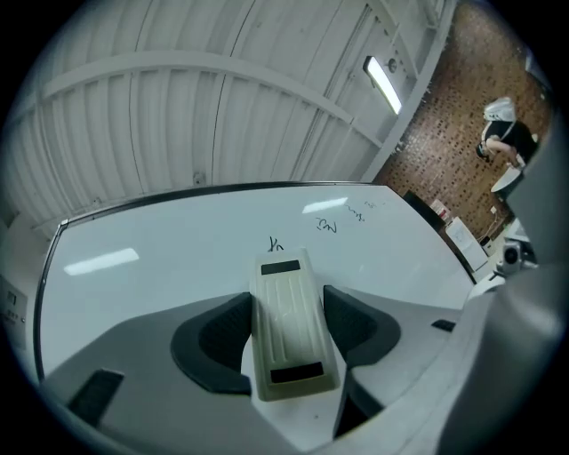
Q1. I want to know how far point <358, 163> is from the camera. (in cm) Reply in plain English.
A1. The z-distance from the camera to point <358, 163> is 242.2 cm.

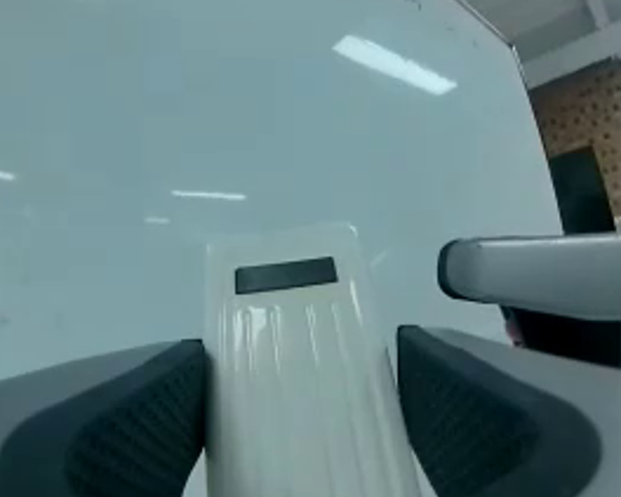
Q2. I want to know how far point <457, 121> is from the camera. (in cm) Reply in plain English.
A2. The z-distance from the camera to point <457, 121> is 45.1 cm.

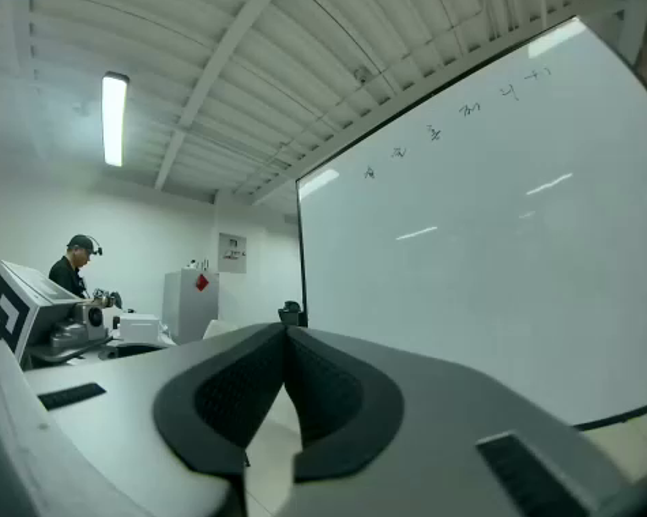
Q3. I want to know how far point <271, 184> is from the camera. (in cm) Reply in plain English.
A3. The z-distance from the camera to point <271, 184> is 288.3 cm.

